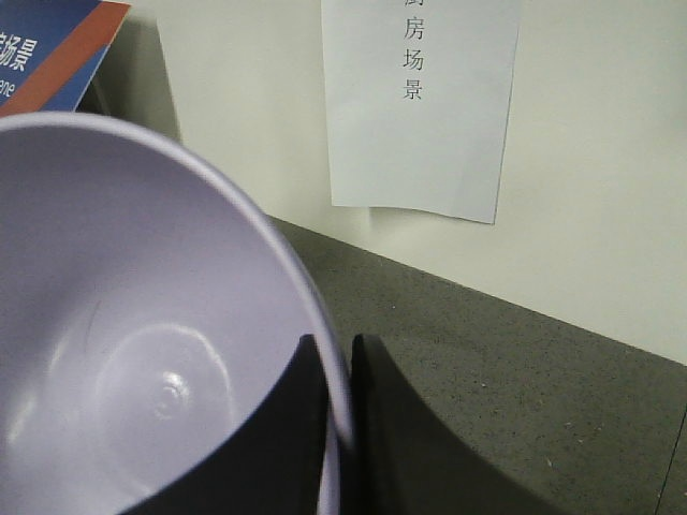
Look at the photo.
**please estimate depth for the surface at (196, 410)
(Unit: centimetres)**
Its depth is about 15.6 cm.

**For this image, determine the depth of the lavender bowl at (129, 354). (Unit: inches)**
Close to 6.3 in.

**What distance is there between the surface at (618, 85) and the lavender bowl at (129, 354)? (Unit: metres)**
Estimated: 0.475 m.

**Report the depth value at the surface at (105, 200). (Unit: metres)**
It's roughly 0.141 m from the lens.

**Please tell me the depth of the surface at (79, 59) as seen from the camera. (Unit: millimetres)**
Its depth is about 780 mm.

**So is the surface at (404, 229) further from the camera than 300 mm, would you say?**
yep

